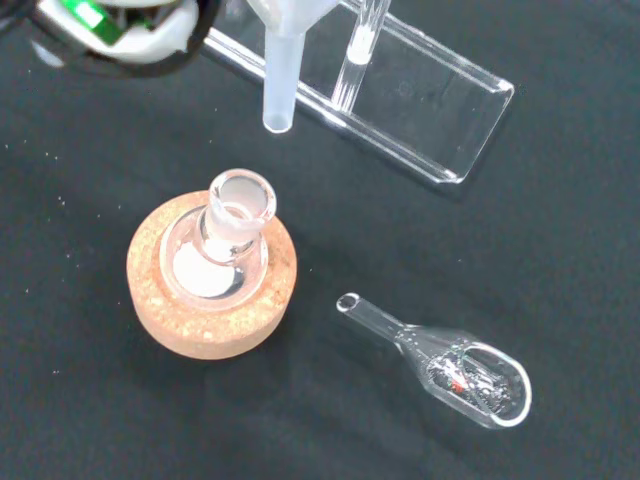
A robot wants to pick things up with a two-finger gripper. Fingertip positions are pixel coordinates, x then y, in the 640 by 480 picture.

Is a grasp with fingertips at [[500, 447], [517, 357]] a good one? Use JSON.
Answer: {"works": true}

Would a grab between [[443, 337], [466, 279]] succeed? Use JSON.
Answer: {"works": false, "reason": "finger_hits_object"}

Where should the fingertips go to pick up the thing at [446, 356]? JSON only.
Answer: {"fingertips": [[415, 409], [461, 315]]}

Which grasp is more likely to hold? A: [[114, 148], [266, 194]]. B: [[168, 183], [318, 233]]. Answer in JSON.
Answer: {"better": "B", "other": "slips"}

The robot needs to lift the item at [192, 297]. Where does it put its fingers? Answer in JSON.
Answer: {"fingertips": [[156, 189], [317, 247]]}

